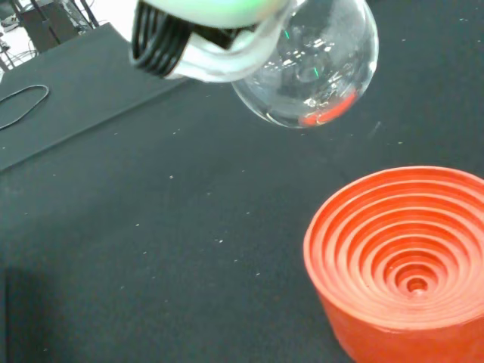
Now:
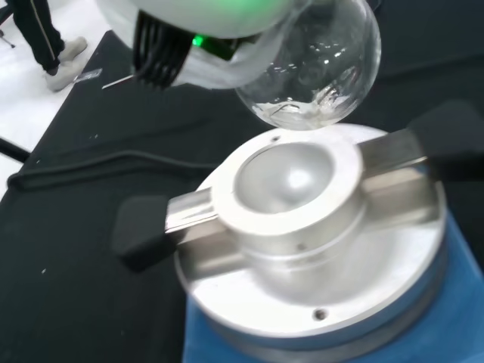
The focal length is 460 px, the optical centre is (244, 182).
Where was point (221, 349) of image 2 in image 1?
out of view
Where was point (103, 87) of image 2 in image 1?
out of view
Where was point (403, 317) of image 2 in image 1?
out of view
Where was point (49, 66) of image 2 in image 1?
out of view
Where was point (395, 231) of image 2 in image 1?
out of view
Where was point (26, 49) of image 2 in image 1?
out of view
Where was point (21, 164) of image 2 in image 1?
out of view
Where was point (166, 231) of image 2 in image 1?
out of view
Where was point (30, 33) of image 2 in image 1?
out of view
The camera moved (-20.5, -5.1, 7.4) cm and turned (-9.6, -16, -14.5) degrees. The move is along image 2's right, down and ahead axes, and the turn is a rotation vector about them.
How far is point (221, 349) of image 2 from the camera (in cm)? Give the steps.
In image 1: out of view, so can't triangulate
Depth by eye: about 24.5 cm
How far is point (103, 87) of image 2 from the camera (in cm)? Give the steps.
In image 1: out of view, so can't triangulate
Depth by eye: about 66.1 cm
